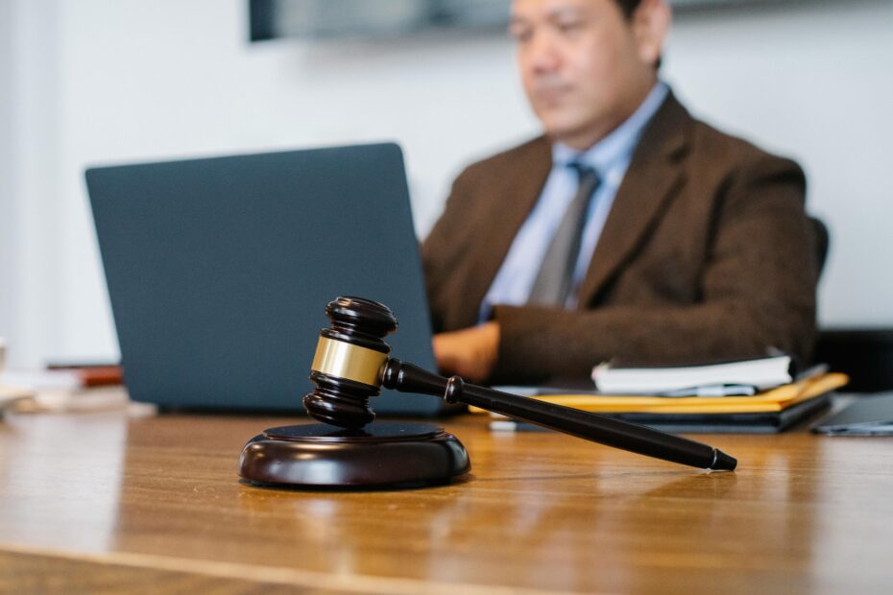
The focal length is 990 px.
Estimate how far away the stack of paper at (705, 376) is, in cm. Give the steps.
Endpoints: (592, 380), (795, 371)
Physical size ≈ 19.1 cm
Size in the image = sqrt((795 - 592)^2 + (380 - 371)^2) = 203 px
Depth = focal length * physical size / size in the image = 990 * 19.1 / 203 = 93.1 cm
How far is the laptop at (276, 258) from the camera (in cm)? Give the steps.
Endpoints: (105, 278), (423, 278)
Physical size ≈ 32.4 cm
Size in the image = 423 - 105 = 318 px
Depth = focal length * physical size / size in the image = 990 * 32.4 / 318 = 100.9 cm
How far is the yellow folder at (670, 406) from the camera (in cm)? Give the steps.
Endpoints: (536, 399), (846, 375)
Physical size ≈ 29.2 cm
Size in the image = sqrt((846 - 536)^2 + (399 - 375)^2) = 311 px
Depth = focal length * physical size / size in the image = 990 * 29.2 / 311 = 93.0 cm
